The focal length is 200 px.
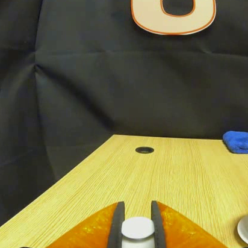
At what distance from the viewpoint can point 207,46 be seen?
497 mm

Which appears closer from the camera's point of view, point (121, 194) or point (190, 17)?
point (121, 194)

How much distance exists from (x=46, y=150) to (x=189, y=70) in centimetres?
58.4

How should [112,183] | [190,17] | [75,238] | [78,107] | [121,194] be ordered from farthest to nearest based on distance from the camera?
[78,107] > [190,17] > [112,183] > [121,194] > [75,238]

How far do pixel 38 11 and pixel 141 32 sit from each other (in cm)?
38.2

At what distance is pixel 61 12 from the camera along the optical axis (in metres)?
0.539

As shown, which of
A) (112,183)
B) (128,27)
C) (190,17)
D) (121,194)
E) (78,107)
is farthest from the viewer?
(78,107)

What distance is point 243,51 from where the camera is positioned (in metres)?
0.460

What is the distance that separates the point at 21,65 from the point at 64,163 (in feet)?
1.419

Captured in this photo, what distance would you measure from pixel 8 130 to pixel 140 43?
502mm

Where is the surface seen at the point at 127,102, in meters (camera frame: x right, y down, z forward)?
(0.013, -0.081, 0.632)

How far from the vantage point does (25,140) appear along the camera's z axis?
55.2 centimetres

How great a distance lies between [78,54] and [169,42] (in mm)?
301

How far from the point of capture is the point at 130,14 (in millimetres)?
535

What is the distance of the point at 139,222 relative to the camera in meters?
0.113

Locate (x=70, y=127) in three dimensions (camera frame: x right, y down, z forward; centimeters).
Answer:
(-18.9, 1.3, 65.8)

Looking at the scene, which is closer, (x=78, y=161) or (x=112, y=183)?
(x=112, y=183)

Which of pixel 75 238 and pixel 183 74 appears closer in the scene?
pixel 75 238

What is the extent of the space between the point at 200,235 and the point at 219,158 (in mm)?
434

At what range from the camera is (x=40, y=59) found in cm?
57.3

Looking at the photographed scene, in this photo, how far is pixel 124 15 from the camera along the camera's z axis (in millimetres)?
542

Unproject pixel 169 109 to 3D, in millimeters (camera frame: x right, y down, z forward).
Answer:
(149, -52, 605)

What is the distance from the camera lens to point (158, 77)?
0.577m
